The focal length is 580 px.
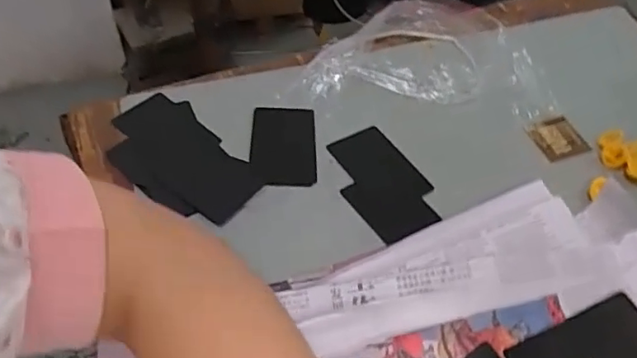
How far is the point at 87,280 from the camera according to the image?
25.2 centimetres

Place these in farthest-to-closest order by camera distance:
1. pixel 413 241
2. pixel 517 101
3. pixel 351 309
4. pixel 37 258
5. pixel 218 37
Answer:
pixel 218 37
pixel 517 101
pixel 413 241
pixel 351 309
pixel 37 258

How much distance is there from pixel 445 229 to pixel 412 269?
50 mm

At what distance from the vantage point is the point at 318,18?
5.194 feet

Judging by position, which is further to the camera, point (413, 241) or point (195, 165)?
point (195, 165)

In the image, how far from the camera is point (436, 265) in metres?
0.391

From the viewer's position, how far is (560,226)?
0.430 m

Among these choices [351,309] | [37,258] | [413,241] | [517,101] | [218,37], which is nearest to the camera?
[37,258]

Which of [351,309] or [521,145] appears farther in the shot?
[521,145]

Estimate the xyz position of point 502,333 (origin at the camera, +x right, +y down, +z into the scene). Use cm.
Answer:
(11.8, 9.9, 36.8)

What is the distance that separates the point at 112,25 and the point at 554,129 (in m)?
1.139

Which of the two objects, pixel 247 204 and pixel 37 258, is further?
pixel 247 204

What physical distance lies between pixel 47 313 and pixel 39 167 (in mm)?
64

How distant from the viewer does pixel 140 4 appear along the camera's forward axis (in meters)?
1.331

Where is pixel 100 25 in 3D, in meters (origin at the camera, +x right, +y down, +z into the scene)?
(-0.525, -0.368, 1.386)

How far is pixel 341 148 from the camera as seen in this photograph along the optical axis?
49.1 cm

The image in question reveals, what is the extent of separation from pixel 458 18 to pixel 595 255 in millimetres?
270

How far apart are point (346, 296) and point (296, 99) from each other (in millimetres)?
208

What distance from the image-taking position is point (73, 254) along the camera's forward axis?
24.4cm

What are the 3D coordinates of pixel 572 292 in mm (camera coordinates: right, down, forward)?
(174, 78, 395)

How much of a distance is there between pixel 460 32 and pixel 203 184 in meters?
0.309

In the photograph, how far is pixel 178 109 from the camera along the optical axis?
502 mm

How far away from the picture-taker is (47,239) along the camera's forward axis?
0.775ft
